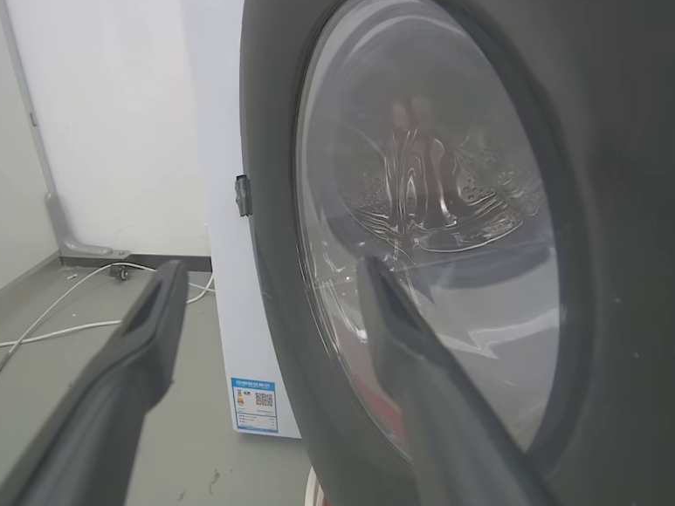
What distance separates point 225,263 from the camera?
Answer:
About 55.3 centimetres.
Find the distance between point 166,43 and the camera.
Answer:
Roughly 96.3 centimetres.
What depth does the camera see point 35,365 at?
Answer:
I'd estimate 87.6 centimetres.
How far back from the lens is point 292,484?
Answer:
Point 292,484 sits about 64.8 centimetres away.
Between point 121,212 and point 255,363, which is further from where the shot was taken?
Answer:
I'd go with point 121,212.
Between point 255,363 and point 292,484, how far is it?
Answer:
About 19.7 centimetres apart.
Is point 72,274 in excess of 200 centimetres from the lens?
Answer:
No.
